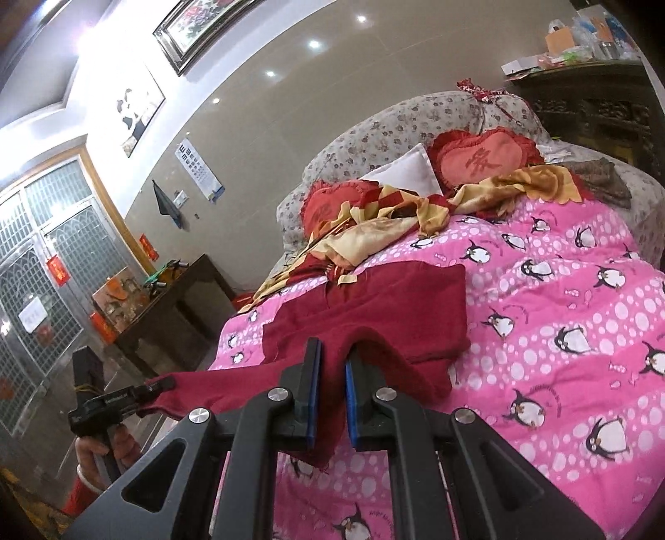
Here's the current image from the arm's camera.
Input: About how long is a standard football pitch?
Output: About 105 metres
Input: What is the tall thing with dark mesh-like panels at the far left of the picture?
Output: A glazed door
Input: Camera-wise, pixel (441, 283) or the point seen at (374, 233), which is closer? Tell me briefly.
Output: Going with pixel (441, 283).
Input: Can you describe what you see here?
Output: Your black gripper jaws are closing in on a dark red garment laid on a bed with a pink penguin-patterned cover, while a person at the left holds another gripping tool near its sleeve.
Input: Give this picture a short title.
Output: Gripping a sleeve by the bed
